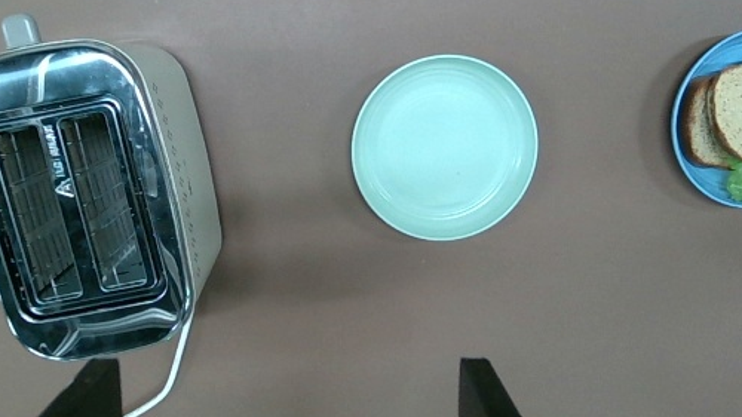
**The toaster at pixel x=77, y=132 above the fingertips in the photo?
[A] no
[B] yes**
[B] yes

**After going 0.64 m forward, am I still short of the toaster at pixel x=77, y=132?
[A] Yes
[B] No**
[B] No

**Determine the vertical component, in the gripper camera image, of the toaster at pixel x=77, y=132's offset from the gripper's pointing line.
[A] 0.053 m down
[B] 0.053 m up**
[B] 0.053 m up

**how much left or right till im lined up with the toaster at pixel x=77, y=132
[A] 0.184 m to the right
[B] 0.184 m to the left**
[B] 0.184 m to the left

